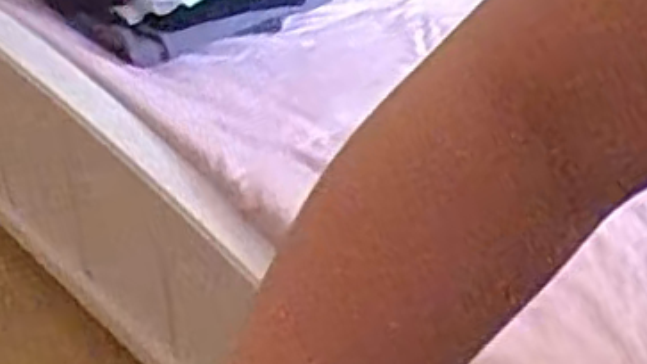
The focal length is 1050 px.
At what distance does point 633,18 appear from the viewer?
13.66 inches

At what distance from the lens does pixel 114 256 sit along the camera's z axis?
1134 millimetres

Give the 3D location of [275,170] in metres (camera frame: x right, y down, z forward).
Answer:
(-0.046, -0.011, 0.994)

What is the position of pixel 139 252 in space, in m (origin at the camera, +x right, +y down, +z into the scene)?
(-0.199, 0.076, 1.137)

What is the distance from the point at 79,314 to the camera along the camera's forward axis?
134.0cm

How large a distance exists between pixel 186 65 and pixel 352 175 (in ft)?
2.518

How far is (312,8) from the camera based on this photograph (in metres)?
1.224

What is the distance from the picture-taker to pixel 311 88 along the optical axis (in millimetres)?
1134

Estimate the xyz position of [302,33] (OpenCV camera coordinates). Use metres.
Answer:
(-0.024, -0.170, 1.192)

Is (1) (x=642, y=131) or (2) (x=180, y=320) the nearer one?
(1) (x=642, y=131)

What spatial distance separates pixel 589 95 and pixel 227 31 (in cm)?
82.8

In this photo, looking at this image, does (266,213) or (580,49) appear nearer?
(580,49)

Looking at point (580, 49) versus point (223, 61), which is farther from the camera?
point (223, 61)

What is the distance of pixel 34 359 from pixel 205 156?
1.572ft

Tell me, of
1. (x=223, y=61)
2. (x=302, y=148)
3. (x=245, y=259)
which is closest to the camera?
(x=245, y=259)

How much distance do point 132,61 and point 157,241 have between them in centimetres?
19.6

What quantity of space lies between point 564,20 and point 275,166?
65.4 centimetres

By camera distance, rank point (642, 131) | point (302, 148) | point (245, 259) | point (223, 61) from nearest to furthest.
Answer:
1. point (642, 131)
2. point (245, 259)
3. point (302, 148)
4. point (223, 61)

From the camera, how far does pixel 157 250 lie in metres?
1.143

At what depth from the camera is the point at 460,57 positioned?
0.372 m

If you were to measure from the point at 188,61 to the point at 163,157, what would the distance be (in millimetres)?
196

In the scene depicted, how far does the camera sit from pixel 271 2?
1.192 meters

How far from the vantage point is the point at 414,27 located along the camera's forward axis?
1217 mm
